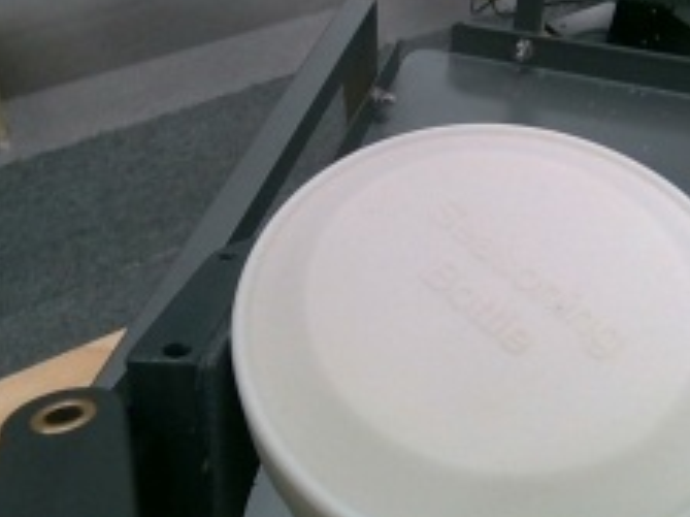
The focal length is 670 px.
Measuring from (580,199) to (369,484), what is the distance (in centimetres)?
4.7

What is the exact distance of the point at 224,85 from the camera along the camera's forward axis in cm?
159.2

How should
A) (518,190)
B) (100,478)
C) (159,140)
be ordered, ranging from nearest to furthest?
(100,478)
(518,190)
(159,140)

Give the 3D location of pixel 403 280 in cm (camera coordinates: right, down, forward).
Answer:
(0.7, 0.3, 8.1)

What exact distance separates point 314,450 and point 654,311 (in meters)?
0.042

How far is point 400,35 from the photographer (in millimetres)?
1691

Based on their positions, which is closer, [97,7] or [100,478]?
[100,478]

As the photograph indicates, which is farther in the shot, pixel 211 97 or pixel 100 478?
pixel 211 97

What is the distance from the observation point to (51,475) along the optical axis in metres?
0.065

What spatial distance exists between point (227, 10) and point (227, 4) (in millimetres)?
32

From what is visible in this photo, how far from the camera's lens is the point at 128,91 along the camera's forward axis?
5.212 feet

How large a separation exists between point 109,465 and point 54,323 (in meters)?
1.241

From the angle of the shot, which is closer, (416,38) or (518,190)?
(518,190)

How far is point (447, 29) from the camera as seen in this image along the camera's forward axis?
169.4 centimetres

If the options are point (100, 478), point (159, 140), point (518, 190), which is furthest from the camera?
point (159, 140)

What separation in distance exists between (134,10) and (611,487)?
1.943 m

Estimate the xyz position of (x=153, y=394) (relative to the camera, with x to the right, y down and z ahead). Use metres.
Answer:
(-0.021, 0.015, 0.077)

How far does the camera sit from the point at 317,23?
173.5 centimetres

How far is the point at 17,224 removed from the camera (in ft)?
4.447

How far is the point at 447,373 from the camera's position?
0.073 metres

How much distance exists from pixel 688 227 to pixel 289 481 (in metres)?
0.058

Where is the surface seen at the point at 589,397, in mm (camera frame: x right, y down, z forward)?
(26, 15, 70)

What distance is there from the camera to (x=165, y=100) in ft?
5.128
